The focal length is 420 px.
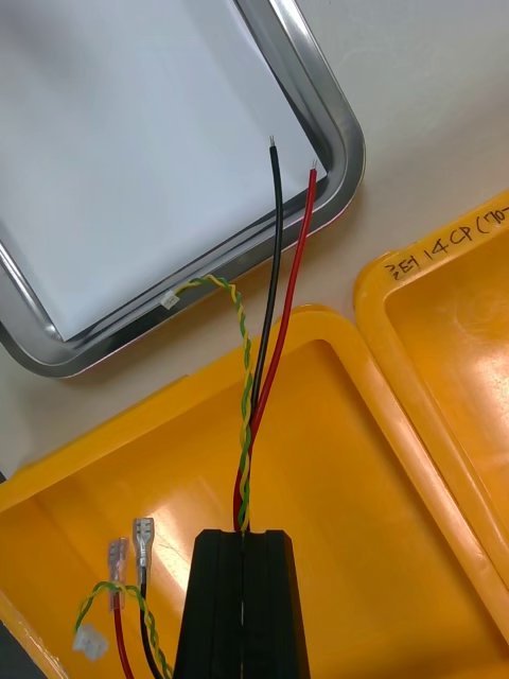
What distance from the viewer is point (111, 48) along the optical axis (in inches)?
9.80

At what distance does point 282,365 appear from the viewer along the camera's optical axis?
285 mm

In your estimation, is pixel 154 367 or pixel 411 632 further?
pixel 411 632

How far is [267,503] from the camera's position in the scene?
0.312 metres

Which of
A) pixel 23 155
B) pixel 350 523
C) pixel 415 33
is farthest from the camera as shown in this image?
pixel 350 523

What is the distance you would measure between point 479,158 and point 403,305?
3.70 inches

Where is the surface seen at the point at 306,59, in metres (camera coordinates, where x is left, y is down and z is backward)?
(-0.031, -0.143, -0.212)

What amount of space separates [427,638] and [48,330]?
37.1 centimetres

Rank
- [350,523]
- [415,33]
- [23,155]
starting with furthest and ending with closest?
[350,523], [23,155], [415,33]

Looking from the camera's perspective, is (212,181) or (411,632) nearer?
(212,181)

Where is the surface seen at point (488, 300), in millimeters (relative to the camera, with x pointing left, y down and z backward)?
(-151, -24, -258)

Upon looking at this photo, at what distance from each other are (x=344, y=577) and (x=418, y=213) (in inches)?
10.60

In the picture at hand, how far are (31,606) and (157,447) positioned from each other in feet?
0.461

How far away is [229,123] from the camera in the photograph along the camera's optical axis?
251 mm

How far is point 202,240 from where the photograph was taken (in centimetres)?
27.0

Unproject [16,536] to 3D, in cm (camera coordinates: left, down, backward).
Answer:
(17.3, 14.9, -31.2)

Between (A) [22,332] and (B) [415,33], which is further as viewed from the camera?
(A) [22,332]

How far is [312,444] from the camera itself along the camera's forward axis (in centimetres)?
29.5

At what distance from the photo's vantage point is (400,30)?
231 mm

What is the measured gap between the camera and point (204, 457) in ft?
1.014

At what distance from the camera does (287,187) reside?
0.832 ft

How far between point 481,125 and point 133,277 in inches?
9.08

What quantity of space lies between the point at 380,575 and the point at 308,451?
0.116m
